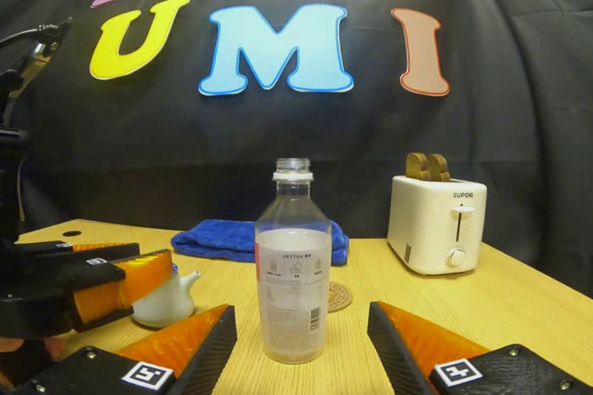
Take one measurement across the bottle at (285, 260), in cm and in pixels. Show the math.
Physical size ≈ 5.5 cm
Endpoints: (255, 259), (330, 262)
Apparent size = √((330 - 255)² + (262 - 259)²) = 75 px
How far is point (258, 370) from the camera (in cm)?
18.4
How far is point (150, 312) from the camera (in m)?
0.220
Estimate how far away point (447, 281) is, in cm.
34.8
